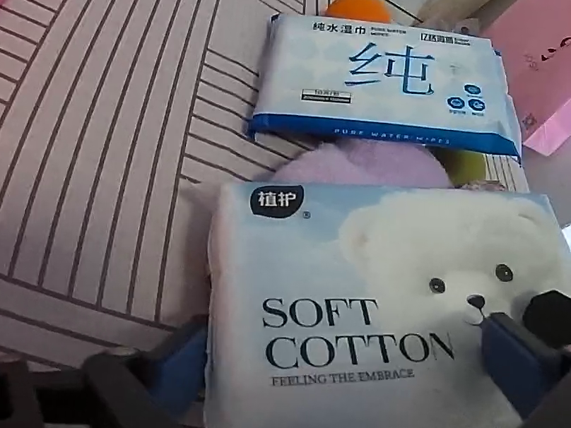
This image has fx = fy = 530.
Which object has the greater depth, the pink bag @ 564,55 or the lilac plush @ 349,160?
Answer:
The farther one is the pink bag.
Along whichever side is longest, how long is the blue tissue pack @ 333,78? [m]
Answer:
0.12 meters, roughly.
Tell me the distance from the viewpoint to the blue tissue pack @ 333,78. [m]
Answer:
Close to 0.24 meters.
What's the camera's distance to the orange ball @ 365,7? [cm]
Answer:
Looks like 29 centimeters.
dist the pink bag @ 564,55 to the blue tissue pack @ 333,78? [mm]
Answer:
Roughly 796 millimeters.
